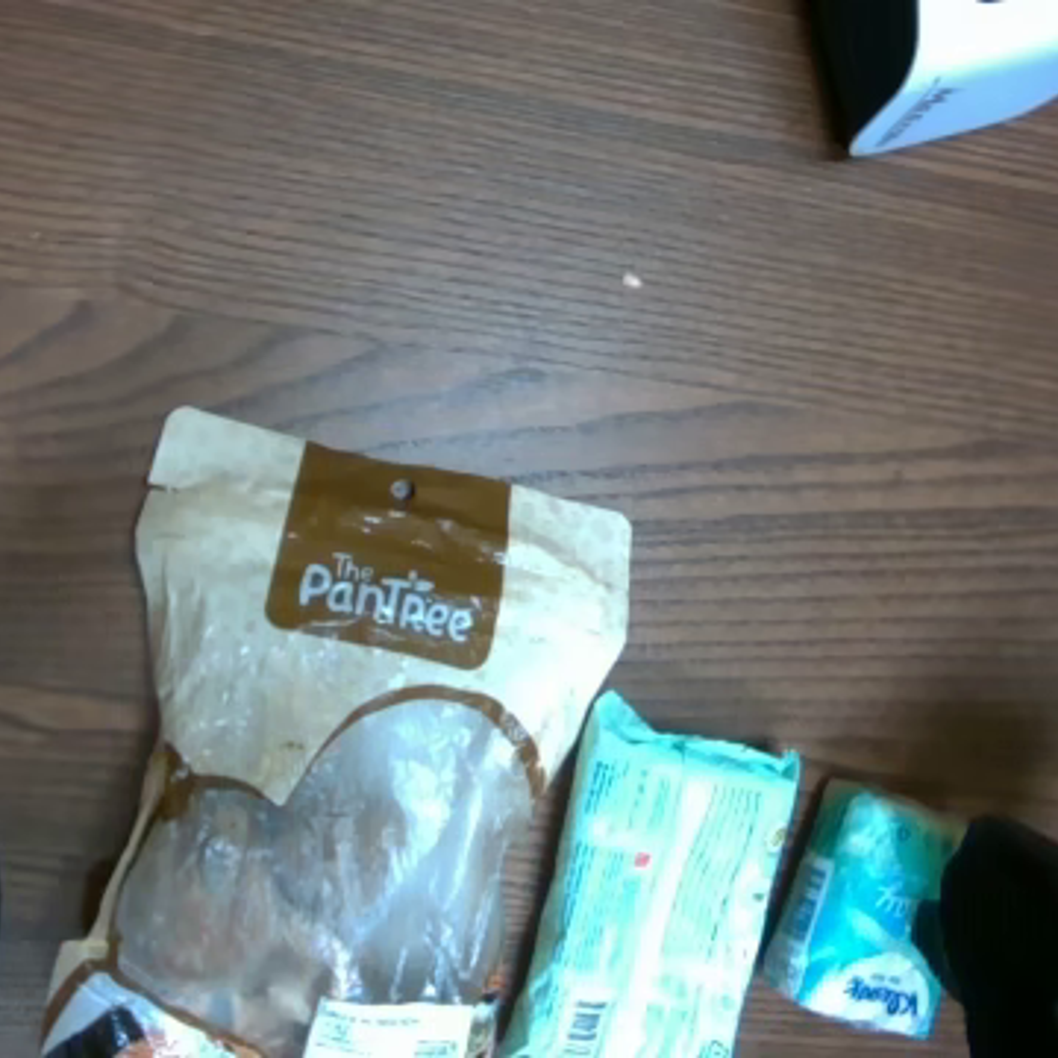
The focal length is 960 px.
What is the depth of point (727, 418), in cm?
33.5
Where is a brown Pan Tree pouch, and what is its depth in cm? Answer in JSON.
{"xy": [392, 601], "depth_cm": 28.8}
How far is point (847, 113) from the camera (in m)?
0.328
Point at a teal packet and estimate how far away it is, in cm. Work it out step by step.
Pixel: (653, 915)
Edges: (557, 872), (762, 925)
Apparent span = sqrt((762 - 557)^2 + (925 - 872)^2) = 212 px
True span: about 7.2 cm
Depth = focal length * true span / apparent span = 960 * 7.2 / 212 = 32.6 cm
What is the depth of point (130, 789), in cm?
30.1
